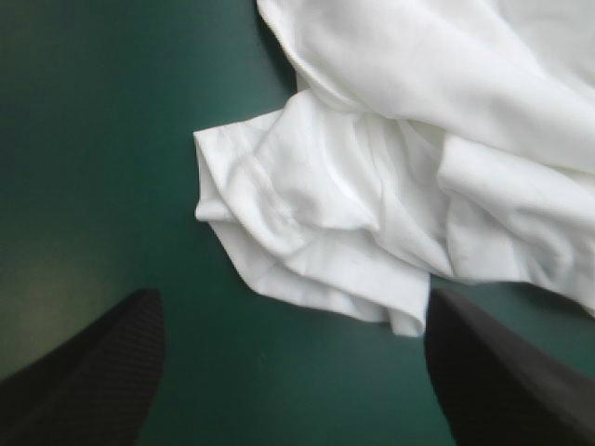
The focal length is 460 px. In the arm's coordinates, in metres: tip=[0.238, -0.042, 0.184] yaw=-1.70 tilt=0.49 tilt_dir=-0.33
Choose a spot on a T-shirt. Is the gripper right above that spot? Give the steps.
T-shirt: pixel (316, 232)
Spot straight below the gripper: (273, 287)
Error right in the image ≈ 0.023 m
Error up in the image ≈ 0.028 m
Image right, in the arm's axes = (cos(yaw), sin(yaw)) = (cos(-1.70), sin(-1.70)) = (-0.129, -0.992)
Image up, in the arm's axes = (-sin(yaw), cos(yaw)) = (0.992, -0.129)
Move = error right · image right + error up · image up = 0.023 · (-0.129, -0.992) + 0.028 · (0.992, -0.129) = (0.025, -0.026) m
New position = tip + move = (0.238, -0.042) + (0.025, -0.026) = (0.263, -0.068) m
Distance to move = √(0.025² + (-0.026)²) = 0.036 m
Lined up (within 0.02 m)? 0.036 ≥ 0.02, so no
